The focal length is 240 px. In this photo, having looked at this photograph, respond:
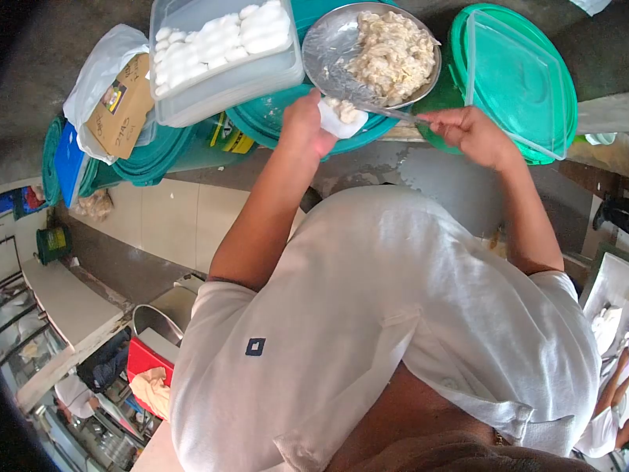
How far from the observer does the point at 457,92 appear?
1.254 ft

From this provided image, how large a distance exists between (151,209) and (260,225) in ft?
5.90

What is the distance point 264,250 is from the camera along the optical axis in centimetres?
31.1

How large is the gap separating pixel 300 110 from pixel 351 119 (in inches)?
3.79

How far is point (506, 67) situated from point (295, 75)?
488mm

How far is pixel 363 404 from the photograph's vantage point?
0.382 feet

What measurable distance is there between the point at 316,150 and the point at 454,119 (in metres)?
0.20

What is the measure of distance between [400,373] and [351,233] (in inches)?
6.08

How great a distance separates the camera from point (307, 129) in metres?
0.29

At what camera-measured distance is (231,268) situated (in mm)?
314

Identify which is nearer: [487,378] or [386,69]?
[487,378]

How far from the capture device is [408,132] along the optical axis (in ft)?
2.89

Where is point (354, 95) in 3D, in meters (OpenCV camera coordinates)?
(0.068, -0.261, 0.392)

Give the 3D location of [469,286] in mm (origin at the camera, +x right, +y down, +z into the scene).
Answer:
(136, 47, 180)

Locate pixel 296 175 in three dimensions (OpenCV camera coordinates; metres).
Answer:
(-0.024, -0.079, 0.307)

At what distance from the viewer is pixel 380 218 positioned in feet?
0.87

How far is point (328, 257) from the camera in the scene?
24.1 cm

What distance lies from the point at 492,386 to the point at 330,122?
15.12 inches

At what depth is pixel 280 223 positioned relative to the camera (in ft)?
1.04
